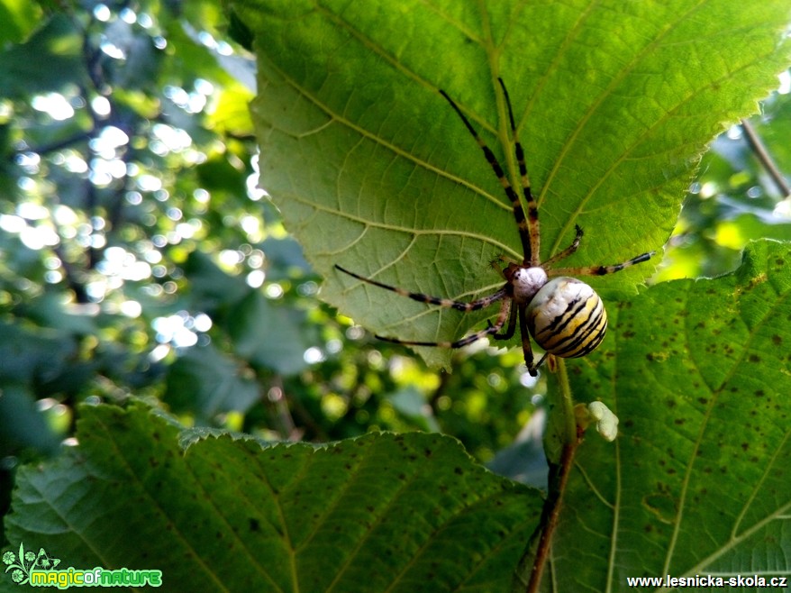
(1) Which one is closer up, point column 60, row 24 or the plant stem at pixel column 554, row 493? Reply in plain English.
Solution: Of point column 60, row 24 and the plant stem at pixel column 554, row 493, the one in front from the camera's view is the plant stem at pixel column 554, row 493.
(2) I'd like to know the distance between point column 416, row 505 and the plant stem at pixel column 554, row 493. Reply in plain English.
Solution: The distance separating point column 416, row 505 and the plant stem at pixel column 554, row 493 is roughly 1.9 centimetres.
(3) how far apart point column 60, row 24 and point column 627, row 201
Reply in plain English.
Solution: The segment joining point column 60, row 24 and point column 627, row 201 has a length of 11.3 centimetres.
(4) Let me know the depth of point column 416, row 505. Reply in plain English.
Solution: Point column 416, row 505 appears at a camera distance of 11.3 centimetres.
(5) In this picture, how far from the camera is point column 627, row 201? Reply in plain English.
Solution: The depth at point column 627, row 201 is 11.1 centimetres.
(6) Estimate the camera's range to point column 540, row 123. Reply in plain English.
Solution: The camera's distance to point column 540, row 123 comes out to 10.9 centimetres.
